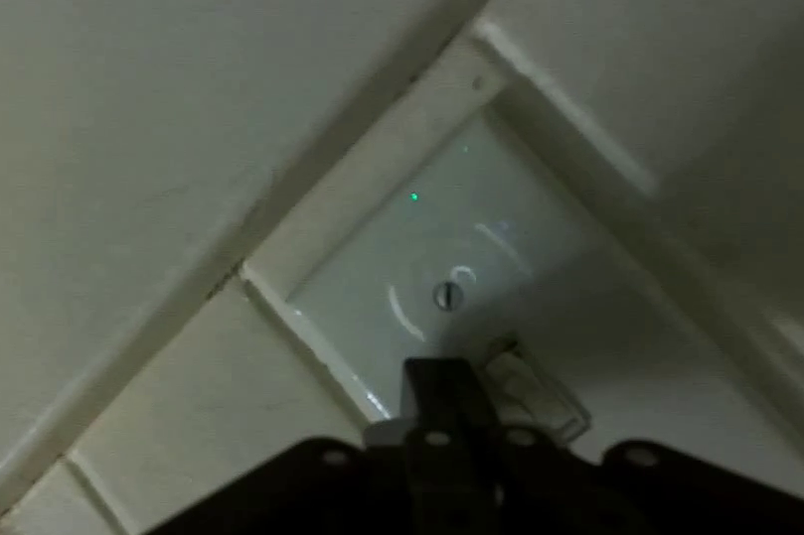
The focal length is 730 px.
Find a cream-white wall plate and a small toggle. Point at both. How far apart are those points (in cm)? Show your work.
Cream-white wall plate: pixel (375, 257), depth ≈ 17.6 cm
Small toggle: pixel (539, 396), depth ≈ 16.3 cm
Offset in the image plane ≈ 4.8 cm
Depth offset = 17.6 − 16.3 = 1.3 cm
Total distance = √(offset in the image plane² + depth offset²) = √(4.8² + 1.3²) = 5.0 cm
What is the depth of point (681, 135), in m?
0.152
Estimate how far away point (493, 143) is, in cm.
16.3
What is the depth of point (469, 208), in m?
0.166
